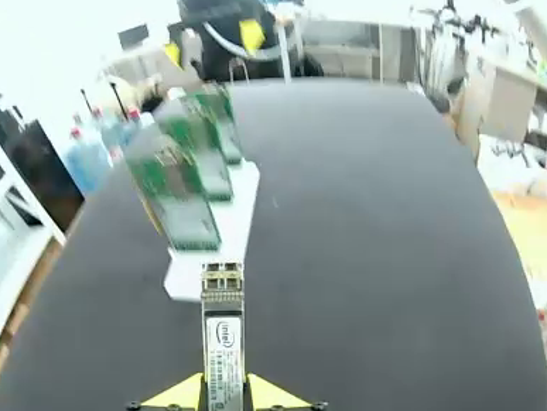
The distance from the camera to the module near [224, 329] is 0.093 meters.
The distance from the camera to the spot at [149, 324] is 0.277 meters.
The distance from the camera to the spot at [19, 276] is 1.105 meters.
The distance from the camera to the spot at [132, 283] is 0.320 meters.
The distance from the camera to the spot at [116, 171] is 0.522 meters.
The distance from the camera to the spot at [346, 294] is 0.292 meters.
